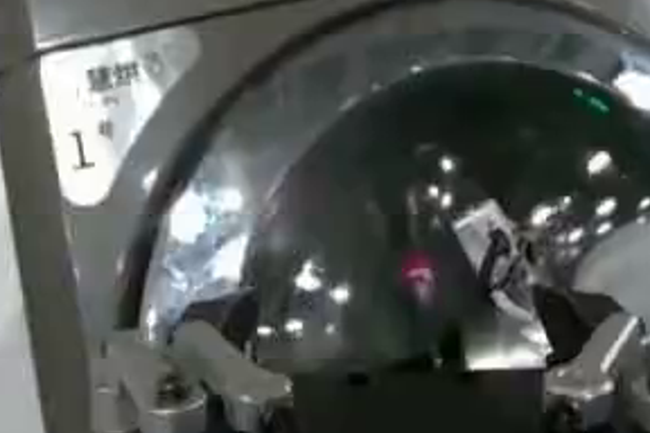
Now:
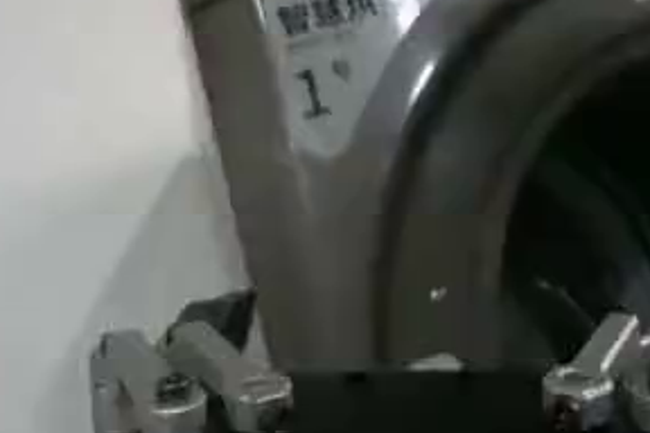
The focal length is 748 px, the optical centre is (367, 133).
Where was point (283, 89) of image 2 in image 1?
[57, 147]
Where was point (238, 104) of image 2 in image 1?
[20, 158]
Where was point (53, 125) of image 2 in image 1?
out of view
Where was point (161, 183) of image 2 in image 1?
hidden
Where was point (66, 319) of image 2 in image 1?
out of view
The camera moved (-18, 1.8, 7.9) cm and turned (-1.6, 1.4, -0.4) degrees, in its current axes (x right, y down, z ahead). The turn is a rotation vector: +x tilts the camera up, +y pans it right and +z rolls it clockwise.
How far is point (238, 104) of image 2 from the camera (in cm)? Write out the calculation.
Same point in image 1: (20, 158)
Lens distortion: small
With the camera's turn undone = (20, 158) rotated by (1.6, -1.4, 0.4) degrees = (-2, 135)
Disparity in x = -2 - 238 = -240 px
Pixels from centre = -2 - 367 = -369 px
Depth = (focal length * move right - pixels from centre * move ahead) / disparity = (748 * (-18) - (-369) * 7.9) / (-240) = (-13464 - (-2915.1)) / (-240) = -10548.9 / (-240) = 44.0 cm
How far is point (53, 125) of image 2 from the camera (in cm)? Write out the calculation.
Same point in image 1: out of view, so can't triangulate
Depth ~ 99.5 cm
